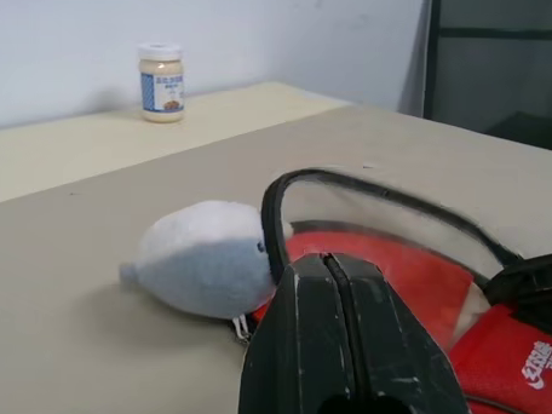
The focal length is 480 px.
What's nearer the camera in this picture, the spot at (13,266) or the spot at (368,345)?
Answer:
the spot at (368,345)
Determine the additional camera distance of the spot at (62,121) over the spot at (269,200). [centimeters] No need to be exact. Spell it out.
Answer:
forty-one centimetres
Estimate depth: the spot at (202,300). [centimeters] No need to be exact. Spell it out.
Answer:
twenty-seven centimetres
